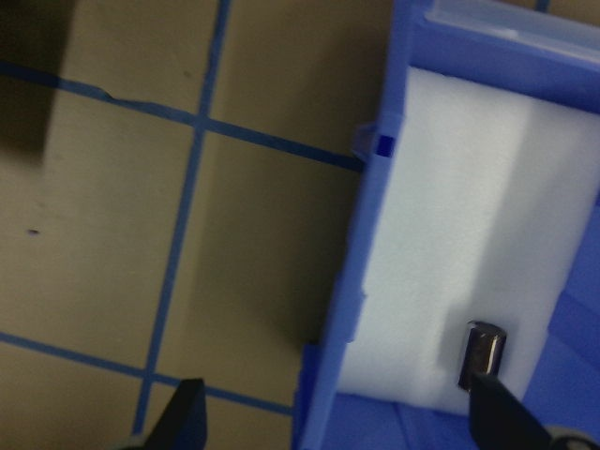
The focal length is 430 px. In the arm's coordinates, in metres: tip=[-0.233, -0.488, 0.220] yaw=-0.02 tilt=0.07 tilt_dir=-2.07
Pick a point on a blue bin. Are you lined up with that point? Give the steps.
Blue bin: at (538, 55)
Spot straight below the gripper: (324, 253)
Offset right in the picture ≈ 0.136 m
Offset up in the picture ≈ 0.145 m
Picture right, in the arm's axes = (cos(yaw), sin(yaw)) = (cos(-0.02), sin(-0.02)) = (1.000, -0.020)
Picture up, in the arm's axes = (-sin(yaw), cos(yaw)) = (0.020, 1.000)
Move = offset right * picture right + offset up * picture up = 0.136 * (1.000, -0.020) + 0.145 * (0.020, 1.000) = (0.139, 0.142) m
Goal = tip + move = (-0.233, -0.488) + (0.139, 0.142) = (-0.094, -0.346) m
Distance to move = sqrt(0.139^2 + 0.142^2) = 0.199 m
Lined up (within 0.02 m)? 0.199 >= 0.02, so no
